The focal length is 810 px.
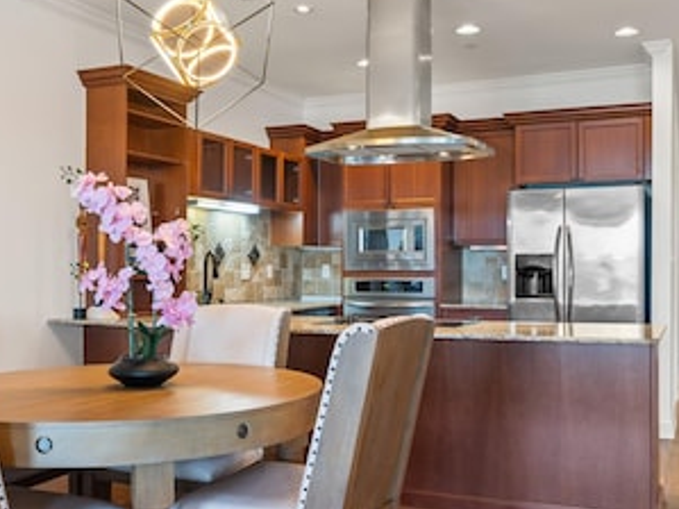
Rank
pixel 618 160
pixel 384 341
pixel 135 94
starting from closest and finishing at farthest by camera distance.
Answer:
pixel 384 341, pixel 135 94, pixel 618 160

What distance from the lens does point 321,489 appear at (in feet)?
6.73

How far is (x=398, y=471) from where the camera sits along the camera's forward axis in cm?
247

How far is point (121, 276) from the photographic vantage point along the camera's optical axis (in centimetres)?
227

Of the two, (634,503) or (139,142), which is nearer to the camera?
(634,503)

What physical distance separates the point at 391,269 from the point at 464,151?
6.79ft

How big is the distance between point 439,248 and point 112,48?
268 centimetres

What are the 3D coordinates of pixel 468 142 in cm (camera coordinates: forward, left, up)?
(404, -65, 56)

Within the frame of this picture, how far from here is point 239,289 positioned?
6.21m

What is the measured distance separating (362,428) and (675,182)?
4876 mm

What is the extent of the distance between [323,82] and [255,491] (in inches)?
184

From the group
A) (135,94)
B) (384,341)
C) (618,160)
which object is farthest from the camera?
(618,160)

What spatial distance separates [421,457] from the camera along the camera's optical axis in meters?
3.73

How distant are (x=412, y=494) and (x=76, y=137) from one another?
267 centimetres

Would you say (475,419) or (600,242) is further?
(600,242)

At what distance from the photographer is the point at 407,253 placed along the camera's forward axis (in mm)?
6061

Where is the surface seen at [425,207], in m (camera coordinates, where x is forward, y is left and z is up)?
(6.09, -0.65, 0.35)

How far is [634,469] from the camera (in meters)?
3.37

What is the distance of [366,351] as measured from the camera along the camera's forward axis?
2009 millimetres

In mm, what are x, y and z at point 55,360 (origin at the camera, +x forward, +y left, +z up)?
(4466, 1567, -585)

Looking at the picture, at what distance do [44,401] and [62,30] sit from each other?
2.90 m

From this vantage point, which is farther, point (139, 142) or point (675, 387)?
point (675, 387)

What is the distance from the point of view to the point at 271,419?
2.13 m
